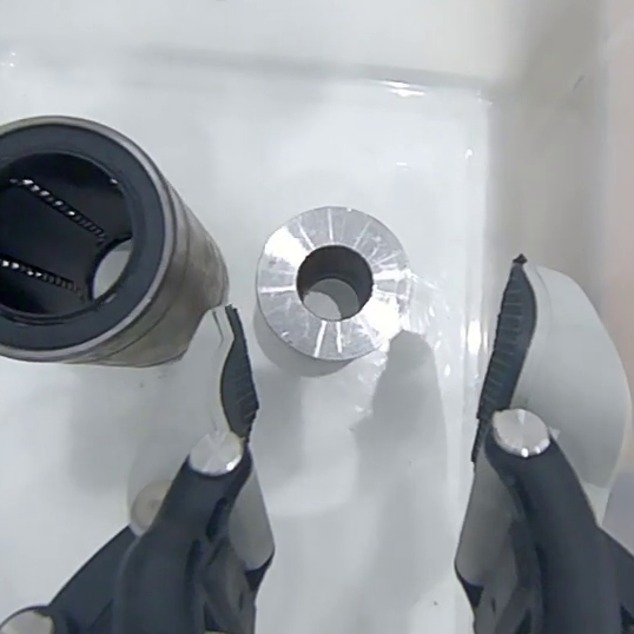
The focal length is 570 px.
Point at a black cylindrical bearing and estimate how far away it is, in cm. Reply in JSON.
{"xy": [60, 248], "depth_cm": 15.3}
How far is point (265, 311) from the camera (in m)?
0.135
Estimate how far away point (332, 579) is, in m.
0.179
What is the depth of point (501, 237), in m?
0.194
